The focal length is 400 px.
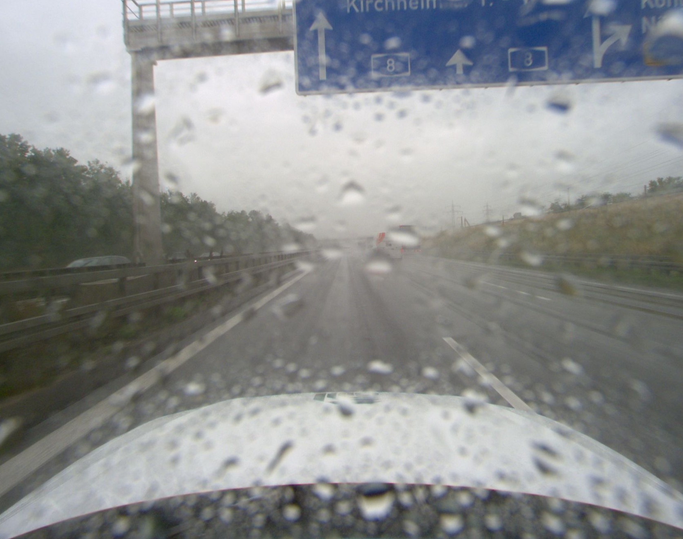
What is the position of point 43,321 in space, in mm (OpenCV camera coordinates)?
(-3783, 641, 5083)

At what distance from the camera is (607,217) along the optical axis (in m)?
30.4

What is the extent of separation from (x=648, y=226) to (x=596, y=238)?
3665mm

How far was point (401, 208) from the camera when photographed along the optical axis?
50014mm

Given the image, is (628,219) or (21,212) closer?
(628,219)

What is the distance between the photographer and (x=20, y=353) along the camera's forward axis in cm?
476

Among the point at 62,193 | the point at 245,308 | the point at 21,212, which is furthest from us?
the point at 62,193

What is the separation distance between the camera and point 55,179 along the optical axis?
4169 cm

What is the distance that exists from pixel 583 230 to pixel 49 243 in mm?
47372

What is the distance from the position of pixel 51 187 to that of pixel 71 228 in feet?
15.2

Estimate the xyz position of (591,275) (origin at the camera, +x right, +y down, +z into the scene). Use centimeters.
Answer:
(1247, 22, 1992)

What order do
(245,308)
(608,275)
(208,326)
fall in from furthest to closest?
(608,275)
(245,308)
(208,326)

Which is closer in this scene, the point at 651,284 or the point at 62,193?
the point at 651,284

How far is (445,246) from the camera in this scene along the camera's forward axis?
162 feet

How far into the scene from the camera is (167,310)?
8539 mm

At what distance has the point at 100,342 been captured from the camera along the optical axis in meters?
6.38

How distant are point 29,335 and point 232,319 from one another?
3757mm

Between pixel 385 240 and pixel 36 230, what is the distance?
105 ft

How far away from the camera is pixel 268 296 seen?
11970 millimetres

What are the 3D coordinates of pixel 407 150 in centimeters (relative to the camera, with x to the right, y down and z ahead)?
(187, -338, 1116)

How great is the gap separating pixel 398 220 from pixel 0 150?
4188cm

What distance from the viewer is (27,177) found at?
40099mm

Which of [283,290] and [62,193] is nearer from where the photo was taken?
[283,290]
